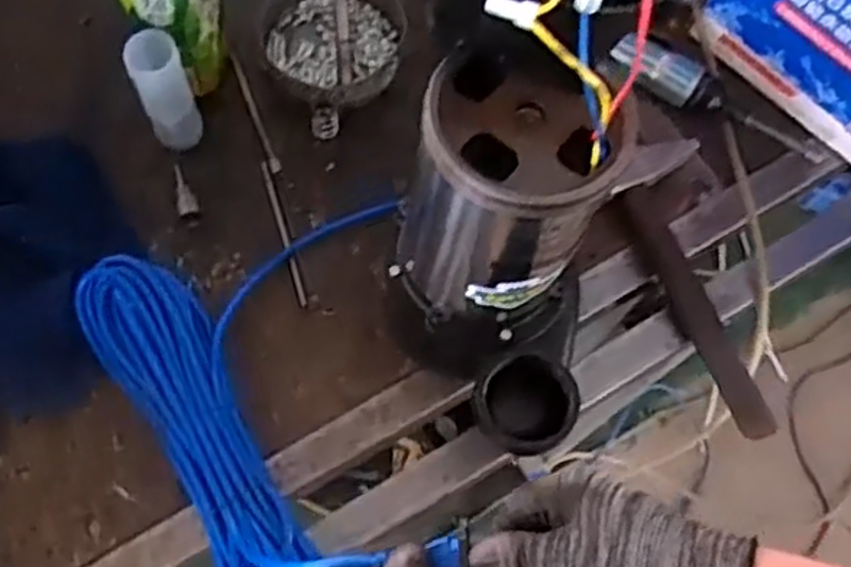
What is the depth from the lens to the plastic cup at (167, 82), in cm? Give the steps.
Edge pixels: (141, 29), (183, 152)
True span across the view ≈ 11.5 cm
Apparent span = √((183 − 141)² + (152 − 29)²) = 130 px
Focal length ≈ 840 px
Distance from the camera = focal length × true span / apparent span = 840 × 11.5 / 130 = 74.3 cm
